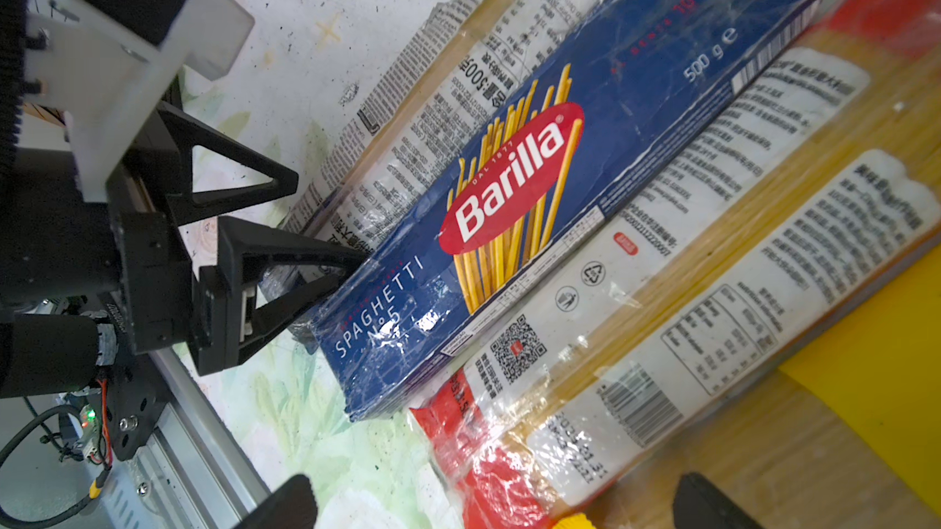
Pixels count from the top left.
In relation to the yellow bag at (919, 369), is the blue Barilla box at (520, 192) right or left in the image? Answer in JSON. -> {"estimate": "left"}
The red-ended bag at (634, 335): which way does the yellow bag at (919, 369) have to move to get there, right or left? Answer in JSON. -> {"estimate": "left"}
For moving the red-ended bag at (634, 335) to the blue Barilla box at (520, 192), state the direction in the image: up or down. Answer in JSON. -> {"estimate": "up"}
